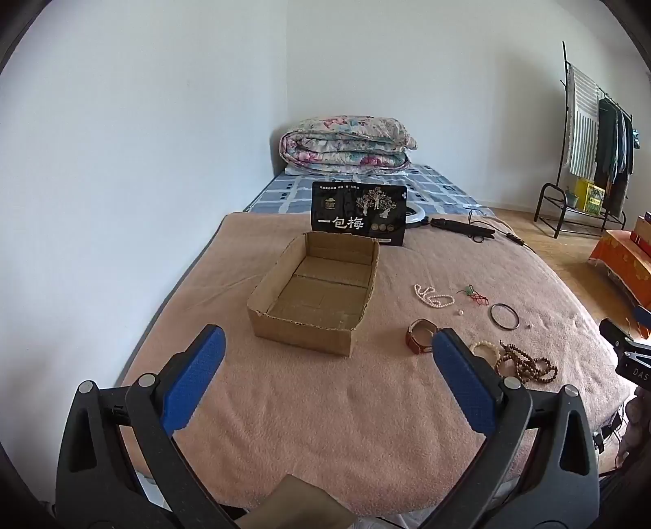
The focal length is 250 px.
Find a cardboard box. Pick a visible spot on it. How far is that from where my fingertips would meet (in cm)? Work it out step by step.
Where the fingertips would meet: pixel (325, 322), depth: about 13.1 cm
Cardboard box: pixel (310, 302), depth: about 44.4 cm
Forward = object depth - fingertip depth = 44.4 - 13.1 = 31.3 cm
Right of the fingertips: about -2.7 cm
Down from the fingertips: about 4.6 cm
Total distance = sqrt(forward^2 + right^2 + down^2) = sqrt(31.3^2 + (-2.7)^2 + 4.6^2) = 31.8 cm
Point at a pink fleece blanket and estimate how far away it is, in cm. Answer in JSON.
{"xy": [371, 427], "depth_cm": 25.0}
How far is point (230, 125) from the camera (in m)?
0.723
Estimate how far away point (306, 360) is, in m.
0.342
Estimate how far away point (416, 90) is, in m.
1.425
